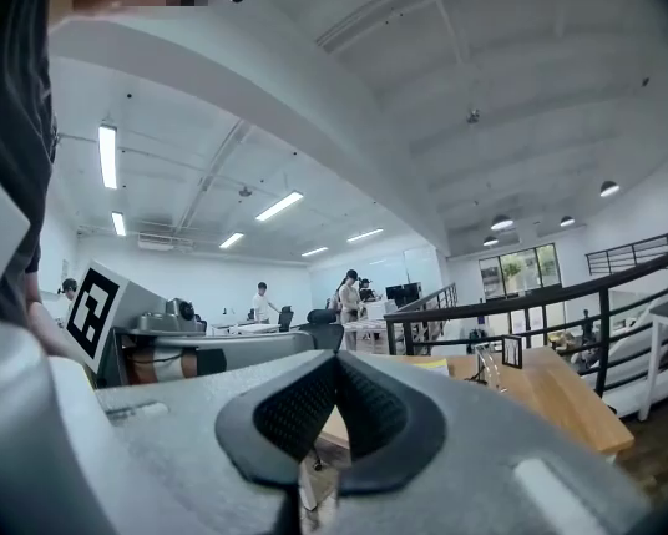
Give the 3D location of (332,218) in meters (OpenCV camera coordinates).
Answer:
(-0.061, -1.494, 5.640)

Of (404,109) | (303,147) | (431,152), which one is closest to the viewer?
(303,147)

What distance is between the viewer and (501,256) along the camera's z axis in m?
5.662

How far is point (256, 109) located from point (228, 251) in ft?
18.105

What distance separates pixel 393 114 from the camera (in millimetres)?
2173

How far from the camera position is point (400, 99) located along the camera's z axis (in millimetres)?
1931

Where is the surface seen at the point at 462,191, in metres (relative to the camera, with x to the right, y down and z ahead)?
(3.691, -2.145, 4.467)

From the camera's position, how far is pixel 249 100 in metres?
0.672

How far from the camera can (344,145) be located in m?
1.141

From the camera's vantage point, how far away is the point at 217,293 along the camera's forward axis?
514.3cm

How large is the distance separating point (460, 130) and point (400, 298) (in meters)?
3.638

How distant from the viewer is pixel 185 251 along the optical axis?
14.670 ft

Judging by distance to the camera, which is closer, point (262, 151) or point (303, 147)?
point (303, 147)

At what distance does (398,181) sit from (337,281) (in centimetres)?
487.0

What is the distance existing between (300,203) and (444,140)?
137.69 inches

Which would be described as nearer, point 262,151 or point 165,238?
point 262,151

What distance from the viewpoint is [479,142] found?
2.716m

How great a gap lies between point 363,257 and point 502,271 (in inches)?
215.35

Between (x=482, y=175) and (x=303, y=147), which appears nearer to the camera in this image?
(x=303, y=147)

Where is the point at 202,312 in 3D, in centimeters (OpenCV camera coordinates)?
(-375.5, 131.7, 473.1)

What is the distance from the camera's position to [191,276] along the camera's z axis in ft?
15.222

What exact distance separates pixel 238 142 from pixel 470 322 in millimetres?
9053

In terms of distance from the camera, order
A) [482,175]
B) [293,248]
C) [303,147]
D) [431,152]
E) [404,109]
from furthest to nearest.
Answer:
[293,248]
[482,175]
[431,152]
[404,109]
[303,147]
